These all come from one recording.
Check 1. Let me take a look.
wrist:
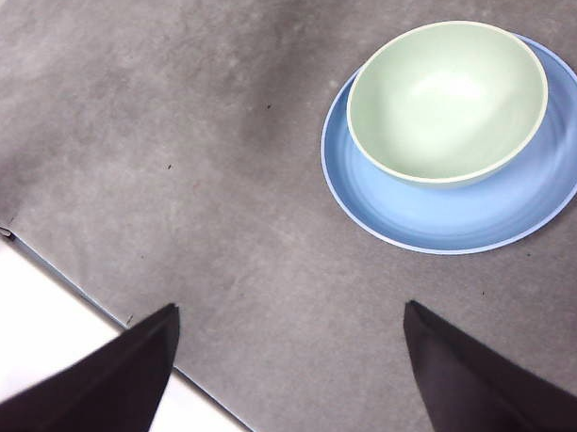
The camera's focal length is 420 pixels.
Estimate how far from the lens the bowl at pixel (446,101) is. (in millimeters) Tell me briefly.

Somewhere near 367 mm.

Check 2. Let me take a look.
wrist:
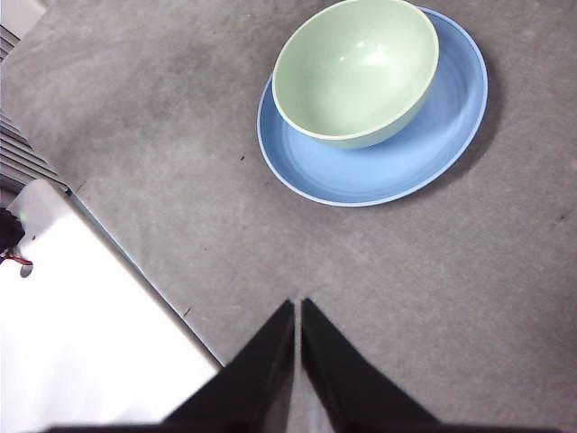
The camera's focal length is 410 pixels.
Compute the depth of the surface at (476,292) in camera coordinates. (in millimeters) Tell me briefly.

About 294 mm from the camera.

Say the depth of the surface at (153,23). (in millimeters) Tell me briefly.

Looks like 534 mm.

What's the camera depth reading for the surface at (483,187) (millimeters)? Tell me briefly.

317 mm from the camera.

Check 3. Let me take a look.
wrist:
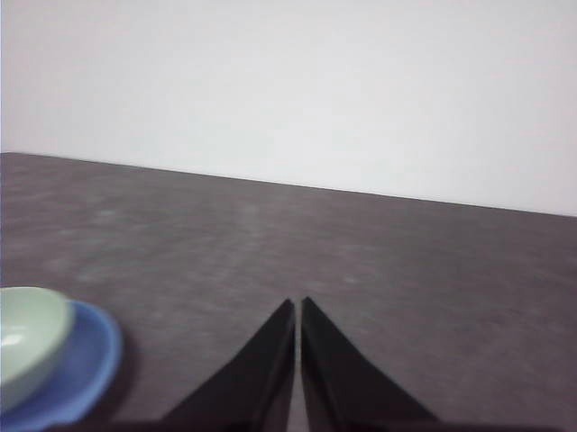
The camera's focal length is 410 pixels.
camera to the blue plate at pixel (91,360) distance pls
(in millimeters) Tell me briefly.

About 374 mm.

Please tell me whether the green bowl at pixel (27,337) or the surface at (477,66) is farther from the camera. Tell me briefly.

The surface at (477,66) lies farther out.

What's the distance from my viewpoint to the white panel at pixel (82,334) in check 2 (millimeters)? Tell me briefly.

The white panel at pixel (82,334) in check 2 sits about 404 mm away.

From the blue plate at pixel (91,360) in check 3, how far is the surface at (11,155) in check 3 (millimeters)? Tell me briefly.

About 729 mm.

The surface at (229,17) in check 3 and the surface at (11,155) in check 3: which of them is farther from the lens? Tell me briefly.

The surface at (11,155) in check 3 is farther.

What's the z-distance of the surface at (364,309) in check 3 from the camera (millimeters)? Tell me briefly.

I'd say 463 mm.

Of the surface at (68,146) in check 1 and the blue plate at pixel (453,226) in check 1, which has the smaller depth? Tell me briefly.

The blue plate at pixel (453,226) in check 1 sits closer.

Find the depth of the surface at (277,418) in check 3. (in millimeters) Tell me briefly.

About 90 mm from the camera.

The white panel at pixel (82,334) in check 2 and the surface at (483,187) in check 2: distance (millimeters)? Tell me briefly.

393 mm

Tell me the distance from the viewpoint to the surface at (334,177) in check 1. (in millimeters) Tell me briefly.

The camera is 360 mm from the surface at (334,177) in check 1.

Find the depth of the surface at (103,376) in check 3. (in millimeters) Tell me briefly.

349 mm or so.

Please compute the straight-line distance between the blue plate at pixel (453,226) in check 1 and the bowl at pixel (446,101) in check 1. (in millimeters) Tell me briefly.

The distance is about 114 mm.

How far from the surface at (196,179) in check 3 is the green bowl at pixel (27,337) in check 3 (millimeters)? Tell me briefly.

I get 453 mm.

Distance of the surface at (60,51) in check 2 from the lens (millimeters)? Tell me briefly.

About 588 mm from the camera.

